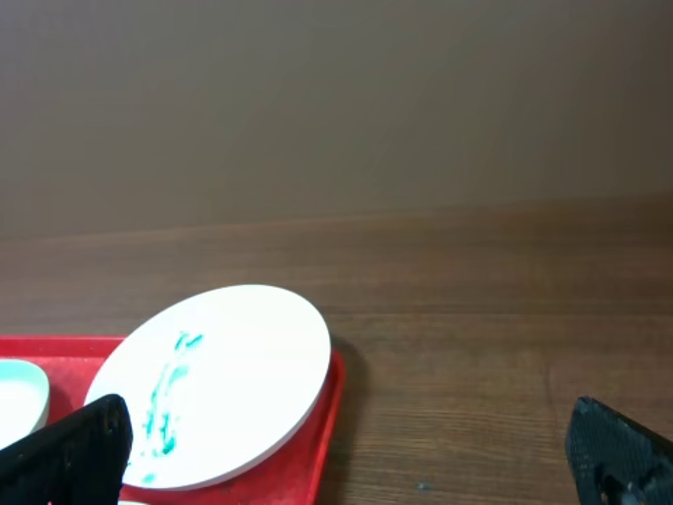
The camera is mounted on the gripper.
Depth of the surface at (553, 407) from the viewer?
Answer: 30.1 cm, roughly.
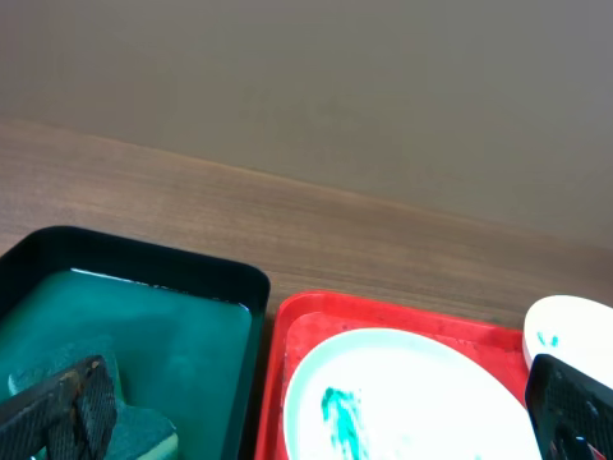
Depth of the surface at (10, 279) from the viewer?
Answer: 29.7 cm, roughly.
